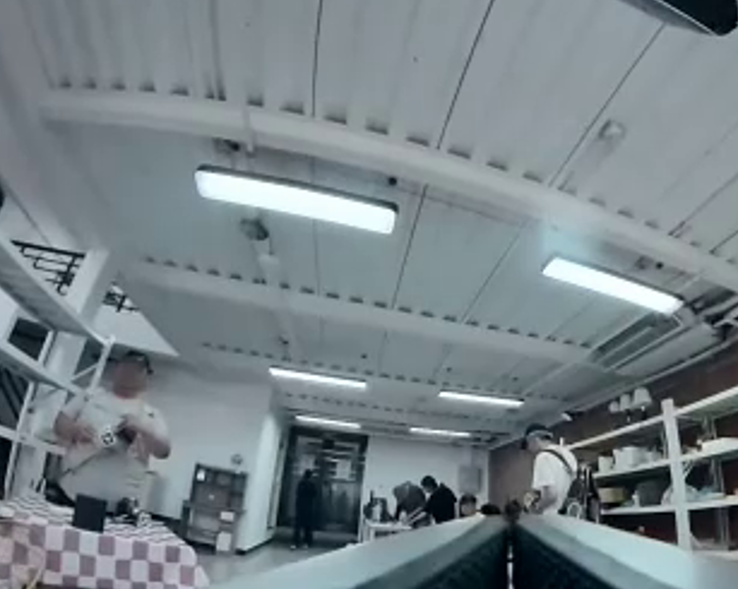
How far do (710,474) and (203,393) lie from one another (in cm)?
685.1

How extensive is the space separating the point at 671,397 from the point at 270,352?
5297 millimetres

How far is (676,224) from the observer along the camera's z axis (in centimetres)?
192.7

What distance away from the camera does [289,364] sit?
17.942ft

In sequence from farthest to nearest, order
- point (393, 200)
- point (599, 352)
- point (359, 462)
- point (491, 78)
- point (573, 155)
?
point (359, 462)
point (599, 352)
point (393, 200)
point (573, 155)
point (491, 78)

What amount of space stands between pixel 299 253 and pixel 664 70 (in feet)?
9.51

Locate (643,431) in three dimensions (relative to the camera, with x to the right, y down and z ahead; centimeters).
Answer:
(270.0, 140.3, 278.1)

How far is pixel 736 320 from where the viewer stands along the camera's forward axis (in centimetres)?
204.4

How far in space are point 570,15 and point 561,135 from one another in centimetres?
65.9

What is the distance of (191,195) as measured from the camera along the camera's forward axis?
9.448 ft

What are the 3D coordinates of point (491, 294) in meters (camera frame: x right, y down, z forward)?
(1.107, -0.013, 3.216)

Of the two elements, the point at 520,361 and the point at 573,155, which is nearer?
the point at 573,155

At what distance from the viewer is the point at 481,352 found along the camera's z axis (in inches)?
165.58

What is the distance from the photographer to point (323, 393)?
224.00 inches

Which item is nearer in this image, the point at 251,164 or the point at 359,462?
the point at 251,164

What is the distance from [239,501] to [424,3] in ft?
20.12

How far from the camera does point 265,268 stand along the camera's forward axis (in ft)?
11.03

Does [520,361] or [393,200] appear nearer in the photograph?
[393,200]

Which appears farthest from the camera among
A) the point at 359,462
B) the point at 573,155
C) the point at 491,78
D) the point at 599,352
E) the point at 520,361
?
the point at 359,462

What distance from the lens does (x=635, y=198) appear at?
1.89 meters

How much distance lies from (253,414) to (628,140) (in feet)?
19.27

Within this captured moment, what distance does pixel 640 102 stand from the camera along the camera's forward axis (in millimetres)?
1408

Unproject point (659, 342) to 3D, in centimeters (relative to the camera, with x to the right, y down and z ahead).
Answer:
(277.3, 42.7, 272.5)
